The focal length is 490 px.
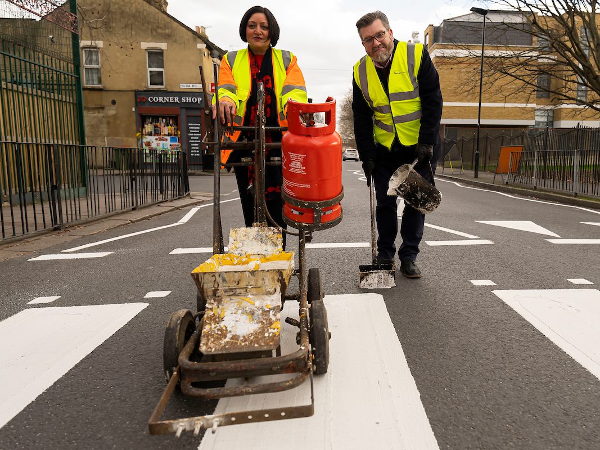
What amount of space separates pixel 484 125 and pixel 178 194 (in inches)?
1546

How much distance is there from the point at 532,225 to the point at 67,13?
10.9 meters

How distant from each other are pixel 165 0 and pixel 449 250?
93.4 ft

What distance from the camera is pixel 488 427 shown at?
80.2 inches

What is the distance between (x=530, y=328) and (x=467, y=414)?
1279 mm

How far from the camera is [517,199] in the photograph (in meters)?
12.6

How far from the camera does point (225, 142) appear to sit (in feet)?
9.99

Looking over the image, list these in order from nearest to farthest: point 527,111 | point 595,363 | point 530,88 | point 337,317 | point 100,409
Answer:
point 100,409
point 595,363
point 337,317
point 530,88
point 527,111

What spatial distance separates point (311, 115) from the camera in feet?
8.96

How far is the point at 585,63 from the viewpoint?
1738 cm

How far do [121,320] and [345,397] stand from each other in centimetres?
185

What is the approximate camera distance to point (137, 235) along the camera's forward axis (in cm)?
713

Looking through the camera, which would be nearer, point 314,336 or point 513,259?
point 314,336

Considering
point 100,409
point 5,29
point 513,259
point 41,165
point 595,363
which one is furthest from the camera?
point 5,29

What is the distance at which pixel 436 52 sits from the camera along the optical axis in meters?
43.5

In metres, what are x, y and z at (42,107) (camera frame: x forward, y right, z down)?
(11.09, -5.91, -2.70)

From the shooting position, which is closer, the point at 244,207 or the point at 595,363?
the point at 595,363

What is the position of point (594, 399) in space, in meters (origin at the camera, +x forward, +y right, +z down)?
(2.26, 1.35, 0.80)

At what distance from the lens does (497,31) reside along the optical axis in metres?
41.6

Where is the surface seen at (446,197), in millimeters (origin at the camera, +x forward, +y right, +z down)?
(12627, 3772, -718)

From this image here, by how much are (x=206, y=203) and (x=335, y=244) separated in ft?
21.3

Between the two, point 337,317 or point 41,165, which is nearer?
point 337,317

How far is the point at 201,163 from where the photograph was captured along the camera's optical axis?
26.1m
